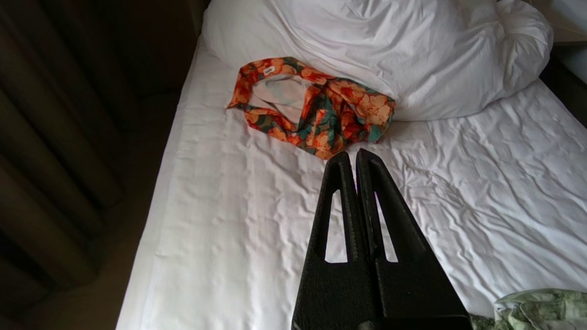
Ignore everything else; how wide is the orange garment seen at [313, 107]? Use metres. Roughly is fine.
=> 0.21 metres
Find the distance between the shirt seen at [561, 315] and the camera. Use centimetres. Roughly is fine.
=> 57 centimetres
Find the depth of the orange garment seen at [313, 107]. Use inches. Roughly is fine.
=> 32 inches
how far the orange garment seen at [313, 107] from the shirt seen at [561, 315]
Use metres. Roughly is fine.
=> 0.65 metres
